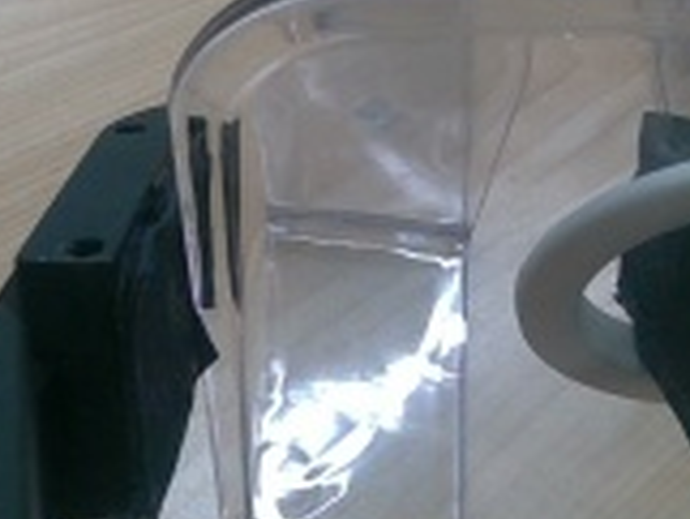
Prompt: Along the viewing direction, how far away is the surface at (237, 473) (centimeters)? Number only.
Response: 18.9

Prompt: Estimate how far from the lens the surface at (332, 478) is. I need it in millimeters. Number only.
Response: 190

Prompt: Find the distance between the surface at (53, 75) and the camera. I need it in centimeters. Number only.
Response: 24.2

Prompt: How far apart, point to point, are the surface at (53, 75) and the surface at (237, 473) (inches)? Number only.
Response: 4.7

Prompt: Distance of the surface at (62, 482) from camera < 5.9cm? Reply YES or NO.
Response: NO

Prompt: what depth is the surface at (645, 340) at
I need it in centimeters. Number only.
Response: 10.5

